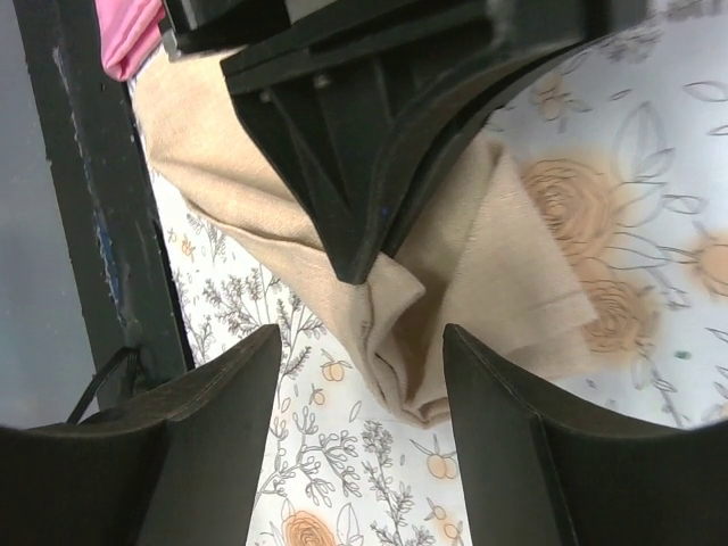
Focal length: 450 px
What distance separates point x=658, y=346 from the camera? Reply in plain English.

Roughly 6.0 inches.

Verify: point x=502, y=279 has smaller depth from the camera than point x=16, y=247.

Yep.

Can you tell me which is farther away, point x=149, y=208 or point x=577, y=64? Reply in plain English.

Farther: point x=149, y=208

Given 4 inches, is point x=610, y=316 nearer the camera than that?

Nope.

Along the viewing direction, how far away is point x=105, y=346? Reply in plain English.

About 13.9 inches from the camera.

What distance separates point x=16, y=247 from point x=105, y=346? Reply in plain English.

Just about 6.8 inches.

Distance, point x=610, y=316 to point x=502, y=279? Reply in plain English.

That's roughly 1.7 inches.

What is the direct line distance between point x=577, y=64 and point x=149, y=208? Reply in plain English.

My estimate is 10.6 inches.

